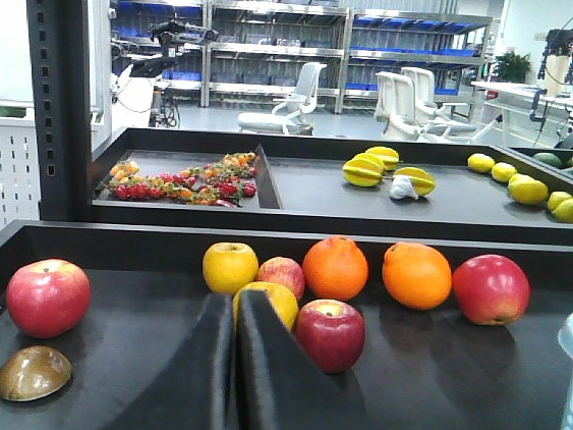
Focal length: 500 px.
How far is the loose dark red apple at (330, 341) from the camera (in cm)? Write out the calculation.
Real size ≈ 8.0 cm
Edges: (330, 300), (330, 373)
Size in the image = 373 − 300 = 73 px
Depth = focal length × real size / size in the image = 500 × 8.0 / 73 = 54.8 cm
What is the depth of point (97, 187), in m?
1.128
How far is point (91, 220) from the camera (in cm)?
84.5
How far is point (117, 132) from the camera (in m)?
1.404
